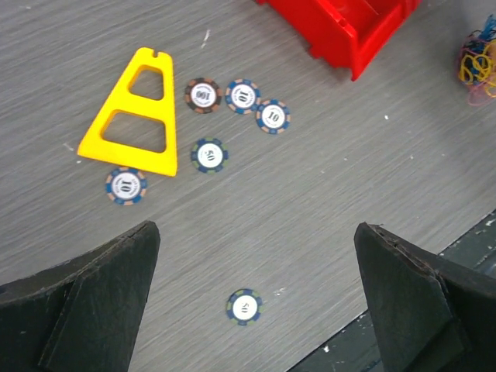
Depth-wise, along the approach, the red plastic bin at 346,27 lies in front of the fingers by 25.3 cm.
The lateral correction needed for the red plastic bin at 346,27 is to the right.
